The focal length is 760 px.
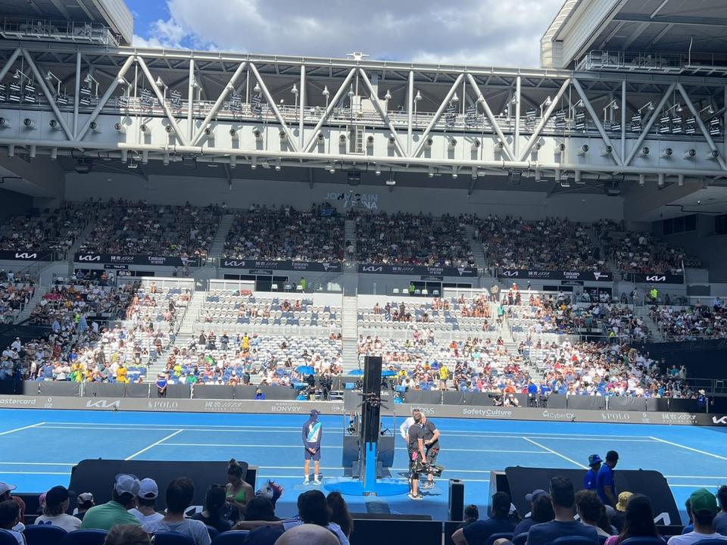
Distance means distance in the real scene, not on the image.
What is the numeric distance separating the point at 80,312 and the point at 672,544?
1533 inches

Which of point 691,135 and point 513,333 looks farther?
point 513,333

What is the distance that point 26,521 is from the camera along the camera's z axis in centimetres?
883

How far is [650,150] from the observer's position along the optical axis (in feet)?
115

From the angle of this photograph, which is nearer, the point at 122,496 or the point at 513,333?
the point at 122,496

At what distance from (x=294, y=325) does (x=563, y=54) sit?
19.7 meters

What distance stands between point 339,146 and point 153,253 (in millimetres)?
17529

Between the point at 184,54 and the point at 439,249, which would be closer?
the point at 184,54

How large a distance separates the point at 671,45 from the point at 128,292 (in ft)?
100

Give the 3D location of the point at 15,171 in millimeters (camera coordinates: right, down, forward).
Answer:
(-19563, -5688, 43399)

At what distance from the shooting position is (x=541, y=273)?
47.6 metres

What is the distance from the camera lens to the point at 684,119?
3609cm

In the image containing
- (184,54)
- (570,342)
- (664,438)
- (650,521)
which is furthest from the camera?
(570,342)

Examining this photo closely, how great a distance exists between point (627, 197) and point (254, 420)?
3554 centimetres

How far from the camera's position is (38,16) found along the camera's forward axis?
33.8 m

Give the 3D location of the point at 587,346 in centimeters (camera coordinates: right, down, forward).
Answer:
(1184, 391, 3983)

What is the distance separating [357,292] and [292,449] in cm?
2500

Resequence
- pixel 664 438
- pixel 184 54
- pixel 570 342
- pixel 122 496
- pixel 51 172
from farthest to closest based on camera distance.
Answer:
pixel 51 172, pixel 570 342, pixel 184 54, pixel 664 438, pixel 122 496

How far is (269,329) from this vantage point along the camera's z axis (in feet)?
134

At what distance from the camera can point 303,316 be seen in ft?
139

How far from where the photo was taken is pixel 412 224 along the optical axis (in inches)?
2062

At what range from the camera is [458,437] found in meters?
25.7

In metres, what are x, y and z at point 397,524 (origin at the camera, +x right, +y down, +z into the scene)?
(0.37, 2.78, 8.35)
